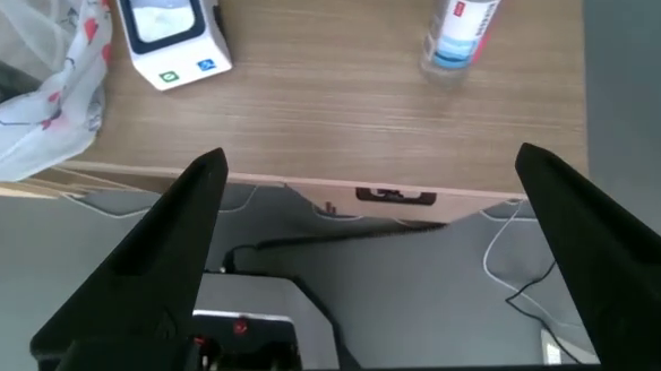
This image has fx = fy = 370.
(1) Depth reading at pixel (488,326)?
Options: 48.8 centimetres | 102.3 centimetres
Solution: 102.3 centimetres
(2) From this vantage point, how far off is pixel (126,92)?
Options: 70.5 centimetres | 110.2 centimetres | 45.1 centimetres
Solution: 45.1 centimetres
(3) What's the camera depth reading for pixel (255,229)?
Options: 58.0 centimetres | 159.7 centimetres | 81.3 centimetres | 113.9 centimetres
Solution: 113.9 centimetres
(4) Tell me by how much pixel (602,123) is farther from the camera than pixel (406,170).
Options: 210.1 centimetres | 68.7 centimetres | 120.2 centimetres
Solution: 68.7 centimetres
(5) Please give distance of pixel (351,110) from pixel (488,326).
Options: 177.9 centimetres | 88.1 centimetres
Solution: 88.1 centimetres
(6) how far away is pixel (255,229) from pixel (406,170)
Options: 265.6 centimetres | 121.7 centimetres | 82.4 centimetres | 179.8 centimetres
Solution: 82.4 centimetres
